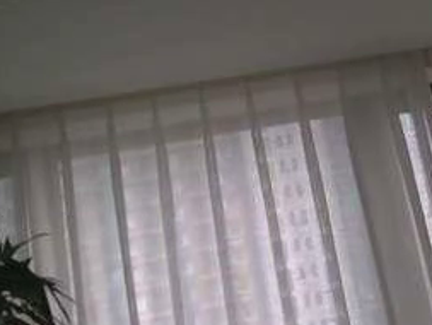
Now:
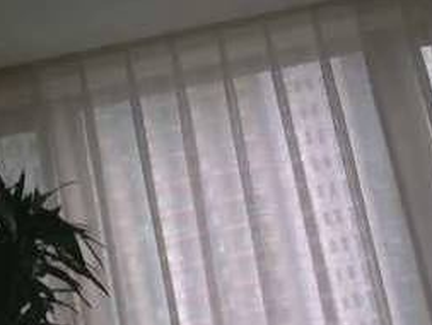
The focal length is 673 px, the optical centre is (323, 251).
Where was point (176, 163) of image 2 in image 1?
[151, 212]
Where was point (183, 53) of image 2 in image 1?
[164, 109]
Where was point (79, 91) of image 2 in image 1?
[57, 141]
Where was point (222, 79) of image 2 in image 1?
[202, 135]
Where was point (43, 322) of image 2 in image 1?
out of view
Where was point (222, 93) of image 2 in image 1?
[201, 148]
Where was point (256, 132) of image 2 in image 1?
[233, 186]
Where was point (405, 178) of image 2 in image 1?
[380, 241]
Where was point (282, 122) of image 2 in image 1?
[259, 178]
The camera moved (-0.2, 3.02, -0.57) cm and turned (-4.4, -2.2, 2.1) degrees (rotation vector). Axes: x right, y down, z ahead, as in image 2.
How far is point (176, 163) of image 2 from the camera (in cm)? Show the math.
In image 1: (151, 212)
Lens distortion: small
Without the rotation = (151, 212) rotated by (4.4, 2.2, -2.1) degrees = (175, 166)
Disparity in y = 166 - 163 = 3 px, too small to triangulate
Estimated depth ≈ 259.5 cm
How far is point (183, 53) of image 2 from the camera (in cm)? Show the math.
In image 1: (164, 109)
Lens distortion: small
Without the rotation = (164, 109) rotated by (4.4, 2.2, -2.1) degrees = (182, 61)
Disparity in y = 61 - 53 = 8 px, too small to triangulate
Estimated depth ≈ 266.4 cm
